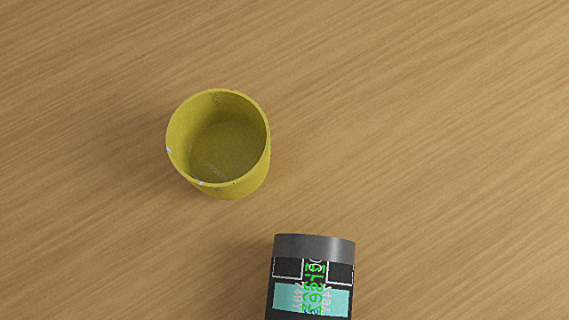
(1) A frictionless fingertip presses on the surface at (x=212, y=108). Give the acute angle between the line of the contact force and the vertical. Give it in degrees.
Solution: 88
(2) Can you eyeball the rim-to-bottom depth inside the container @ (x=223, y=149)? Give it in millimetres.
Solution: 51
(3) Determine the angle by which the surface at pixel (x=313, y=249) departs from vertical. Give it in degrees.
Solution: 86
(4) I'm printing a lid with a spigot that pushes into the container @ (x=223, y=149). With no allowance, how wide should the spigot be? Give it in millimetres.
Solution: 64
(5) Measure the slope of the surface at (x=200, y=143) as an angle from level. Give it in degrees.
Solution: 1
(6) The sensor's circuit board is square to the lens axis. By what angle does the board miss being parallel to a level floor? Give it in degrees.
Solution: 16
